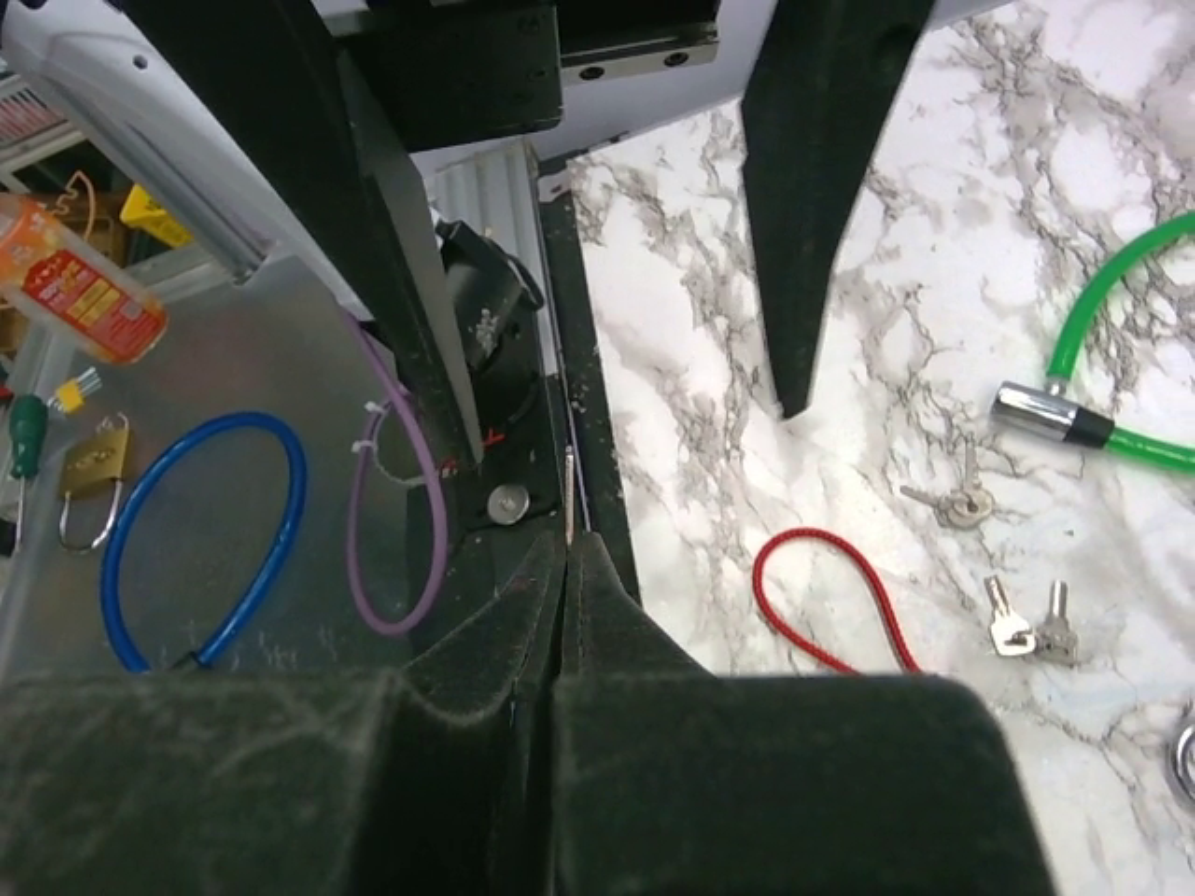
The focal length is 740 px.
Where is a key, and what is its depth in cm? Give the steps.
Position in the image: (1014, 639)
Opposite edges: (993, 578), (1019, 654)
Apparent size = √((1019 − 993)² + (654 − 578)²) = 80 px
Physical size ≈ 3.9 cm
Distance from the camera = focal length × physical size ÷ apparent size = 740 × 3.9 ÷ 80 = 36.1 cm
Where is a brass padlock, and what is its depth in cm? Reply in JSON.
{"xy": [98, 462], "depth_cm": 62.4}
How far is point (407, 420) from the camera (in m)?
0.449
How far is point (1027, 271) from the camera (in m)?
0.460
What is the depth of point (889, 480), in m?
0.423
